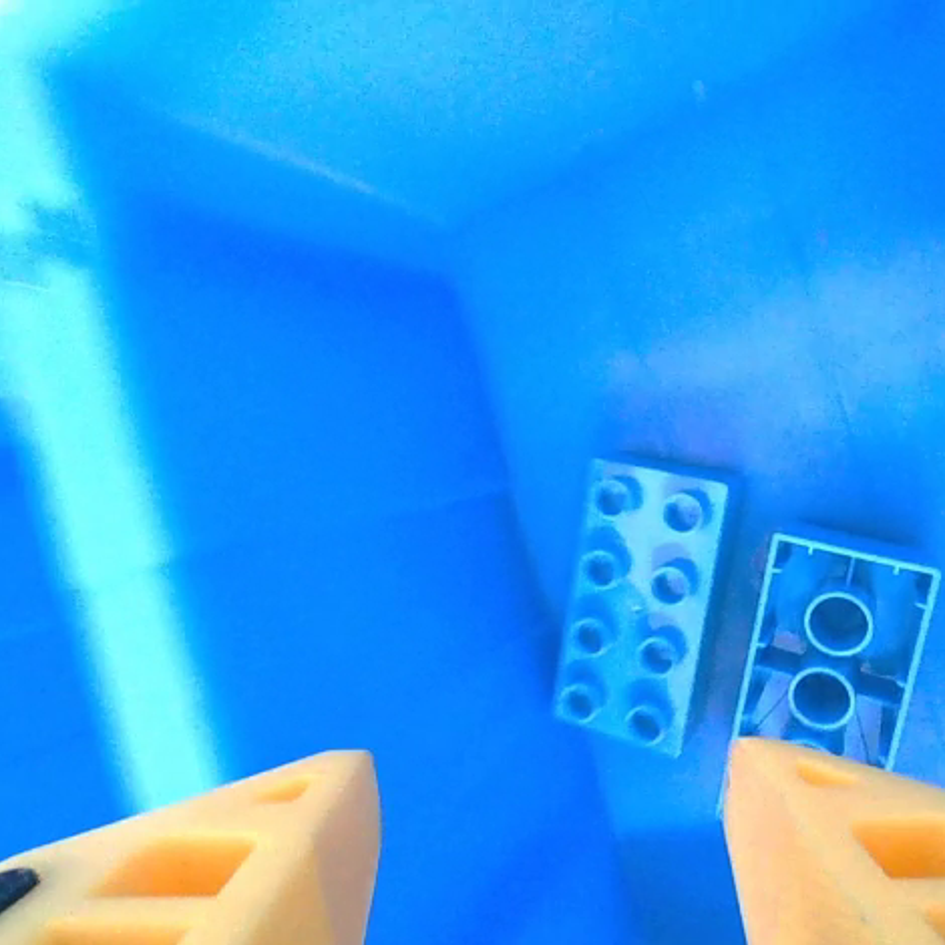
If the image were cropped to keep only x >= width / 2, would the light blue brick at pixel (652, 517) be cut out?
no

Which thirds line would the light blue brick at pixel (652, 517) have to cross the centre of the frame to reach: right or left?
left

